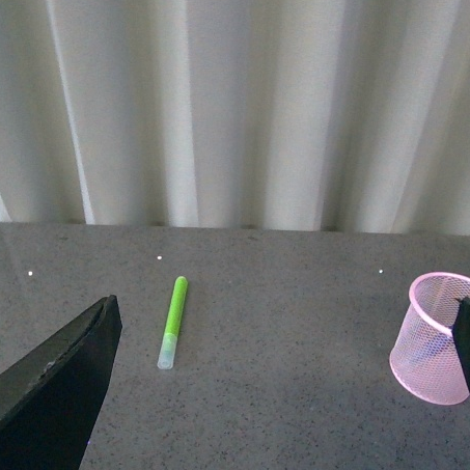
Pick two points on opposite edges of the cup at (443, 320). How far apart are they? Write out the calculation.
Physical span ≈ 12.7 cm
Opposite edges: (422, 400), (456, 274)
Span in the image = √((456 − 422)² + (400 − 274)²) = 131 px
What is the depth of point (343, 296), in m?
0.526
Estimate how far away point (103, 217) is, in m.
0.647
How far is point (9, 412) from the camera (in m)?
0.063
